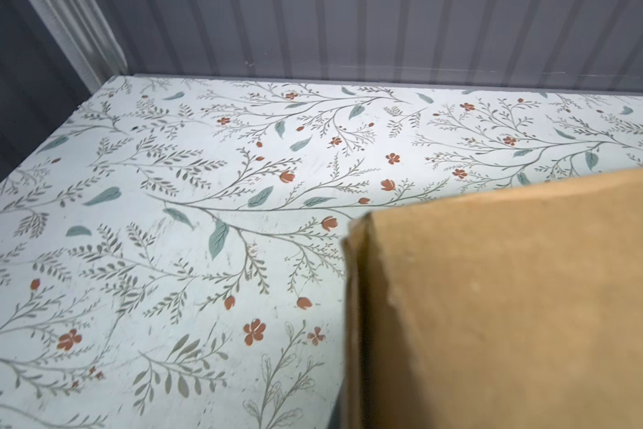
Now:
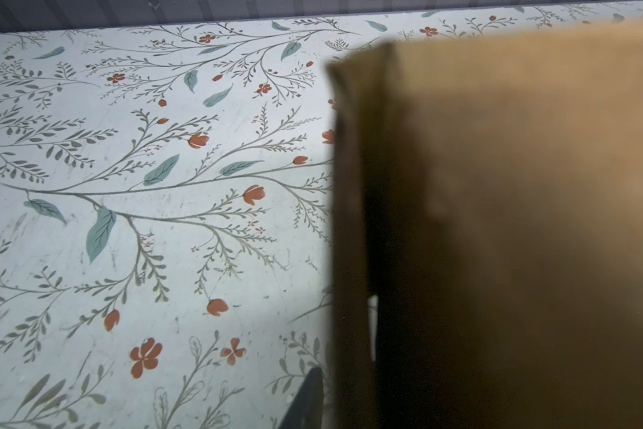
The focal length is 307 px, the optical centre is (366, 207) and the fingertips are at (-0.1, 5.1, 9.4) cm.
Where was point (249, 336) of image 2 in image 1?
[327, 326]
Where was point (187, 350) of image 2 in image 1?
[283, 331]
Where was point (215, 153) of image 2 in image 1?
[300, 188]
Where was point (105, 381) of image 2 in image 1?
[227, 344]
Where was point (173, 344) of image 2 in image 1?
[273, 325]
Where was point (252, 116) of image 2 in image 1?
[327, 162]
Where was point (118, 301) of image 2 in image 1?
[233, 289]
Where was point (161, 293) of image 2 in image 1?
[263, 288]
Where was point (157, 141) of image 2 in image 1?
[256, 174]
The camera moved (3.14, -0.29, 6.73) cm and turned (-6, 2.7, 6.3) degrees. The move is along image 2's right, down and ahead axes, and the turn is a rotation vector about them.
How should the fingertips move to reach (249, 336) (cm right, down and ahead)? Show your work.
Same point in image 1: (327, 326)
Lens distortion: small
Corrected for the turn = (327, 326) rotated by (6, -2.7, -6.3) degrees = (325, 295)
Shift in x = 325 - 249 = 76 px
Pixels from centre = 325 - 366 = -41 px
Depth = (focal length * move right - pixels from centre * move ahead) / shift = (307 * 3.14 - (-41) * 6.73) / 76 = (963.98 - (-275.93)) / 76 = 1239.91 / 76 = 16.3 cm
Right of the camera: about -6.2 cm
Down from the camera: about 6.4 cm
Offset = (right, down, depth) - fingertips = (-6.2, 6.4, 16.3) - (-0.1, 5.1, 9.4) = (-6.1, 1.3, 6.9) cm
Would the fingertips close on that exact spot? no
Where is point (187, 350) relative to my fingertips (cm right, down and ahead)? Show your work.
Same point in image 1: (283, 331)
Lens distortion: small
Corrected for the turn = (283, 331) rotated by (6, -2.7, -6.3) degrees = (283, 305)
Shift in x = 283 - 187 = 96 px
Pixels from centre = 283 - 366 = -83 px
Depth = (focal length * move right - pixels from centre * move ahead) / shift = (307 * 3.14 - (-83) * 6.73) / 96 = (963.98 - (-558.59)) / 96 = 1522.57 / 96 = 15.9 cm
Right of the camera: about -9.3 cm
Down from the camera: about 6.9 cm
Offset = (right, down, depth) - fingertips = (-9.3, 6.9, 15.9) - (-0.1, 5.1, 9.4) = (-9.2, 1.8, 6.5) cm
Would the fingertips close on that exact spot? no
